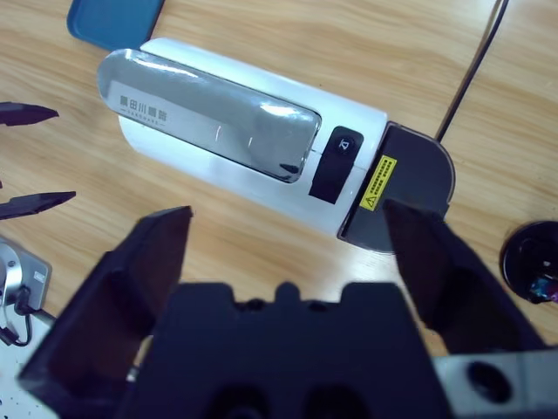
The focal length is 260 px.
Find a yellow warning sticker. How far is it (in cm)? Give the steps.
Position in the image: (384, 169)
Edge pixels: (366, 207), (390, 157)
Span in the image = sqrt((390 - 366)^2 + (207 - 157)^2) = 55 px
Real span ≈ 4.5 cm
Distance = focal length * real span / span in the image = 260 * 4.5 / 55 = 21.3 cm
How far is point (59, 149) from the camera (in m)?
0.462
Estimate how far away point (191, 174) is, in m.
0.220
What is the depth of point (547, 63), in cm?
32.4
